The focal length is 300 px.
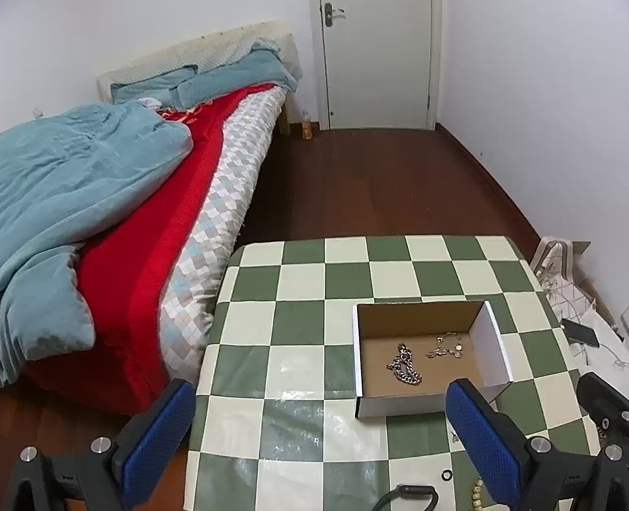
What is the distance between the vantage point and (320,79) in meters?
2.006

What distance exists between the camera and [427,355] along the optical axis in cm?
37.2

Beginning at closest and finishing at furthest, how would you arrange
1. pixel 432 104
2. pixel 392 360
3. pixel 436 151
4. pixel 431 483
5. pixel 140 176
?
pixel 431 483
pixel 392 360
pixel 140 176
pixel 436 151
pixel 432 104

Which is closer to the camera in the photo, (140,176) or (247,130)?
(140,176)

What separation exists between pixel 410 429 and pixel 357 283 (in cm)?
24.4

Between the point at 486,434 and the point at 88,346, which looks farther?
the point at 88,346

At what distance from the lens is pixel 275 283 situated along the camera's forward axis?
1.630 ft

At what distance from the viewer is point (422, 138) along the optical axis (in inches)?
83.46

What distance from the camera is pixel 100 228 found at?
54.4cm

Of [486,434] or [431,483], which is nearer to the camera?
[486,434]

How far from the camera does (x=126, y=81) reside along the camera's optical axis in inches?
69.70

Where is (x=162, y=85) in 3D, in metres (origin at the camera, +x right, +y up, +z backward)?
(-1.100, 1.279, -1.755)

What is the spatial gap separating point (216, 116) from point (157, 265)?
3.065ft

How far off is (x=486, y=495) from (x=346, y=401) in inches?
8.64

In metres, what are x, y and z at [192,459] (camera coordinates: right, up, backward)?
(-0.154, -0.245, -0.287)

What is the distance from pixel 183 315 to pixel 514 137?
1.585 m

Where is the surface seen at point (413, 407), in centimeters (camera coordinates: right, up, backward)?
(11.4, -17.0, -29.8)

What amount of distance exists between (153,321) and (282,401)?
242 mm

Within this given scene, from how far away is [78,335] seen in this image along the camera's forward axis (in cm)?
36.4

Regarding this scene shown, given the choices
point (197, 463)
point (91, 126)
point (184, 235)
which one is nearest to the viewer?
point (197, 463)

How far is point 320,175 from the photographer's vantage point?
1.696 m

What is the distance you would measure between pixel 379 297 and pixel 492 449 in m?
0.398

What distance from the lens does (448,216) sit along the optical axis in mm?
1352
